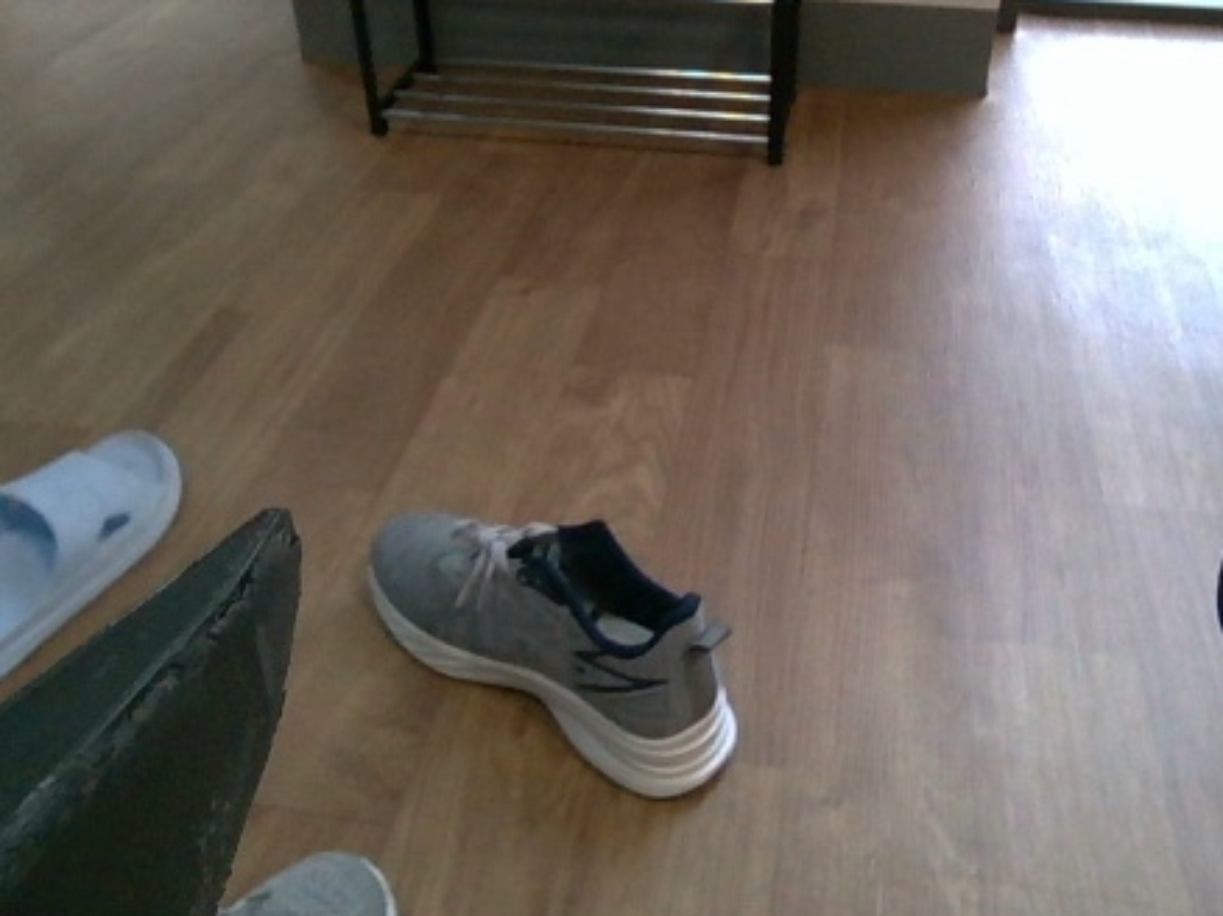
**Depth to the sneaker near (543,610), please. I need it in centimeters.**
62.8 cm

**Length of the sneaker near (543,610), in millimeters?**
255 mm

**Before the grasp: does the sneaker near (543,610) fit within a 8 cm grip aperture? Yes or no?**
No

